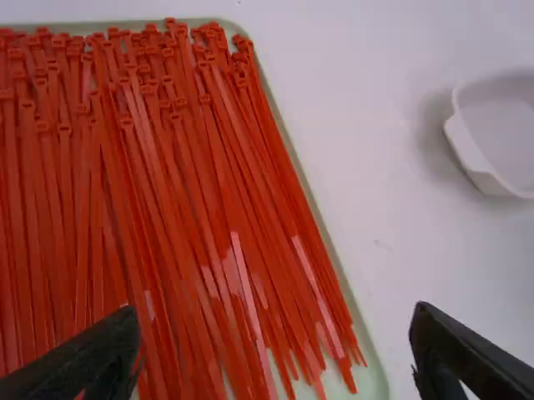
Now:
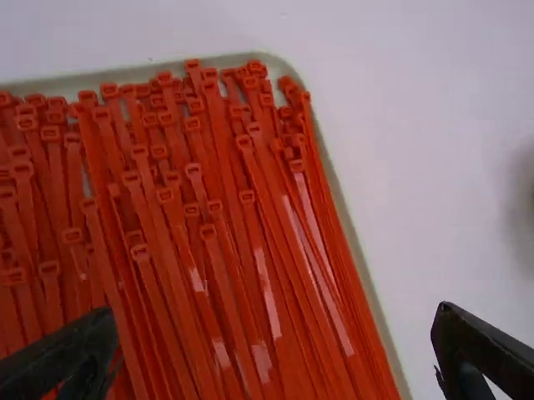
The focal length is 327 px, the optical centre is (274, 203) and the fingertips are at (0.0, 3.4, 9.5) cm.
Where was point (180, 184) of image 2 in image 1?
[157, 88]
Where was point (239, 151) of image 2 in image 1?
[200, 71]
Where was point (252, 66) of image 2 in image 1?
[212, 25]
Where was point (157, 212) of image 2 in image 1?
[141, 102]
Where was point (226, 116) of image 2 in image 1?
[192, 52]
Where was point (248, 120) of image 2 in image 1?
[207, 54]
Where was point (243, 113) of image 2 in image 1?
[204, 51]
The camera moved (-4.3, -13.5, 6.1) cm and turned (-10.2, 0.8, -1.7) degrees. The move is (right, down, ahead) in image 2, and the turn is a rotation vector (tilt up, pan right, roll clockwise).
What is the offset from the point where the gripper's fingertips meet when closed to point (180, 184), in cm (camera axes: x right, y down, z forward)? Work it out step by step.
Match in image 1: (157, 88)
Lens distortion: small
Corrected for the turn = (157, 88) rotated by (10.2, -0.8, 1.7) degrees = (146, 13)
Disparity in y = 13 - 184 = -171 px
Pixels from centre = 13 - 203 = -190 px
Depth = (focal length × move down - pixels from centre × move ahead) / disparity = (327 × (-13.5) - (-190) × 6.1) / (-171) = (-4414.5 - (-1159)) / (-171) = -3255.5 / (-171) = 19.0 cm
Right of the camera = (x - centre x) × depth / focal length = (180 - 274) × 19.0 / 327 = -5.5 cm
Down from the camera = (y - centre y) × depth / focal length = (184 - 203) × 19.0 / 327 = -1.1 cm
From the fingertips = (right, down, depth) - fingertips = (-5.5, -1.1, 19.0) - (0.0, 3.4, 9.5) = (-5.5, -4.5, 9.5) cm
Between the fingers? no
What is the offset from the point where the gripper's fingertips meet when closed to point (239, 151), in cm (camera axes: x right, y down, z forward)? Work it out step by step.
Match in image 1: (200, 71)
Lens distortion: small
Corrected for the turn = (200, 71) rotated by (10.2, -0.8, 1.7) degrees = (193, -6)
Disparity in y = -6 - 151 = -157 px
Pixels from centre = -6 - 203 = -209 px
Depth = (focal length × move down - pixels from centre × move ahead) / disparity = (327 × (-13.5) - (-209) × 6.1) / (-157) = (-4414.5 - (-1274.9)) / (-157) = -3139.6 / (-157) = 20.0 cm
Right of the camera = (x - centre x) × depth / focal length = (239 - 274) × 20.0 / 327 = -2.1 cm
Down from the camera = (y - centre y) × depth / focal length = (151 - 203) × 20.0 / 327 = -3.2 cm
From the fingertips = (right, down, depth) - fingertips = (-2.1, -3.2, 20.0) - (0.0, 3.4, 9.5) = (-2.1, -6.6, 10.5) cm
Between the fingers? no
